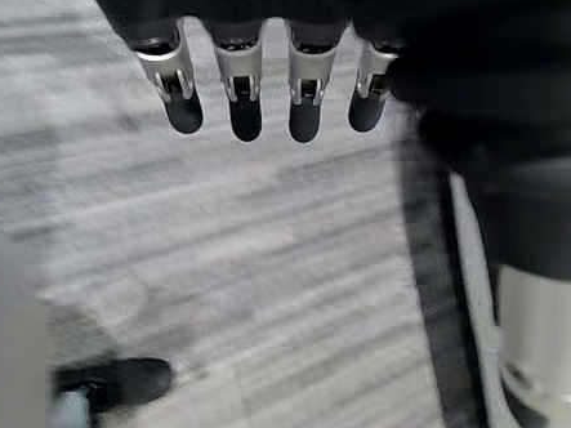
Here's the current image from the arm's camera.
How far away does the spot at pixel (428,395) sit from the point where this was shot? Answer: 73.5cm
Tell me the distance between the spot at pixel (428,395) and the spot at pixel (384,214). Answer: 35.1cm
Estimate the camera's range to the spot at pixel (384,214). Answer: 69.9cm
distance the spot at pixel (121,110) and the spot at pixel (410,90) Answer: 55.9cm
How far apart are the spot at pixel (93,340) and the spot at pixel (532,375) in real space, point to point? Answer: 57.6cm
How far from the camera would you say the spot at pixel (532,375) is? Answer: 7.5cm
If I'm looking through this camera, how far away is the spot at pixel (410,90)? Answer: 7.1cm
